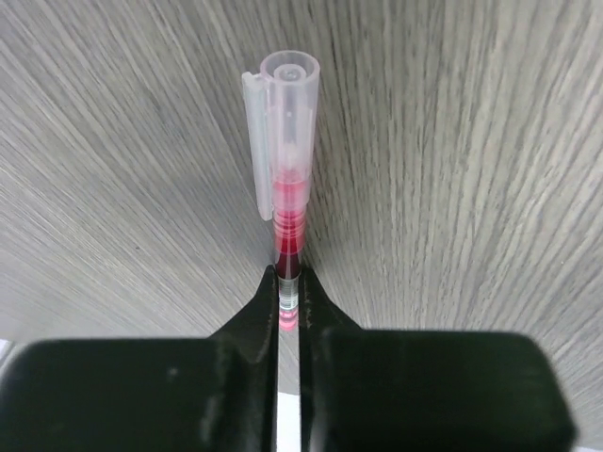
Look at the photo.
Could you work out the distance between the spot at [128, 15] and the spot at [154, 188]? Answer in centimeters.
Somewhere around 5.8 cm.
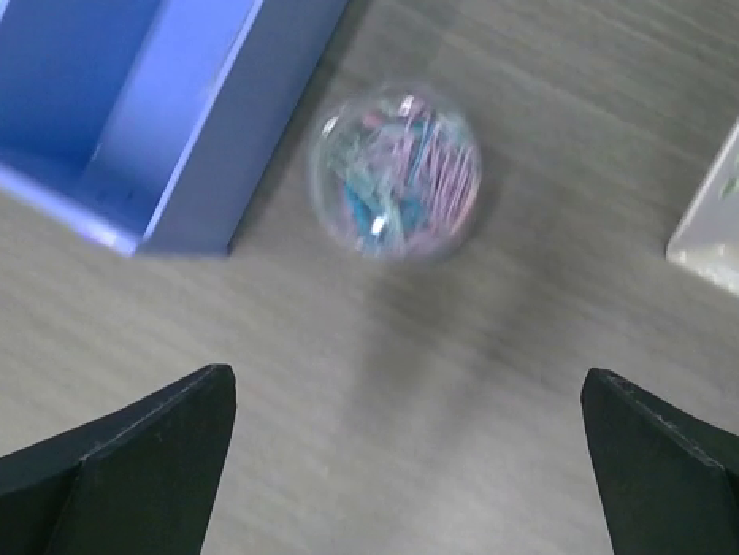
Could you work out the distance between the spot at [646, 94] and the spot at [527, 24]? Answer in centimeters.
Somewhere around 5.4 cm.
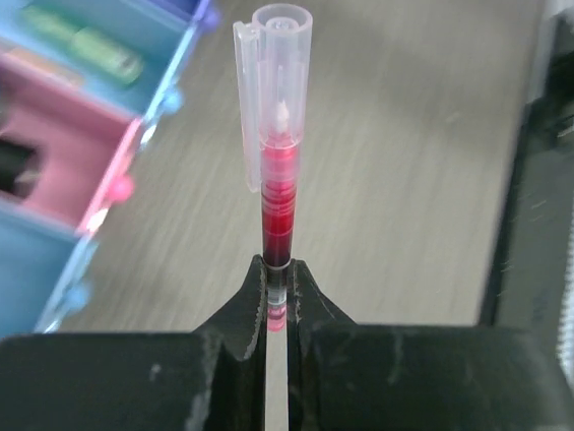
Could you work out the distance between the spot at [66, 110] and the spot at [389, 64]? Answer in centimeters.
Somewhere around 31.6 cm.
